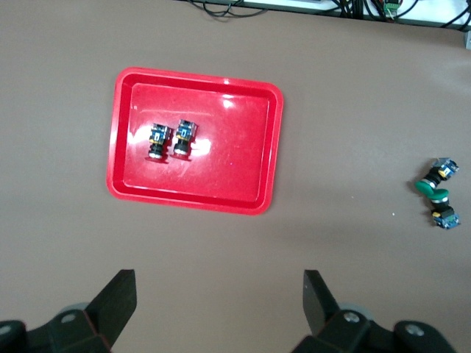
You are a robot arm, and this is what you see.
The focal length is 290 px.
how far sideways is the red tray @ <196, 198> from the tool tip
Report lengths in centimetres. -> 7.6 cm to the left
By how much should the gripper move forward to bring its tips level with the red tray @ <196, 198>? Report lengths in centimetres. -> 42.4 cm
